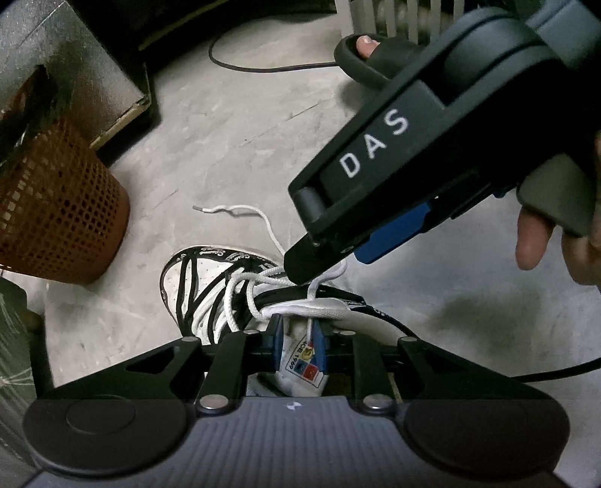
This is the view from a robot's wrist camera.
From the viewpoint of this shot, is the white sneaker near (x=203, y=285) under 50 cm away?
yes

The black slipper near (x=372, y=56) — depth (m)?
About 0.254 m from the camera.

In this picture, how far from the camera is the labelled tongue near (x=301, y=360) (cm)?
That's 17.2 cm.

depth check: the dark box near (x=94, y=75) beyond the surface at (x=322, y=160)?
yes

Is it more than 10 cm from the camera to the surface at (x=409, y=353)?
no

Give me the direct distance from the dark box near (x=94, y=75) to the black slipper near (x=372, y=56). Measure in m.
0.419 m

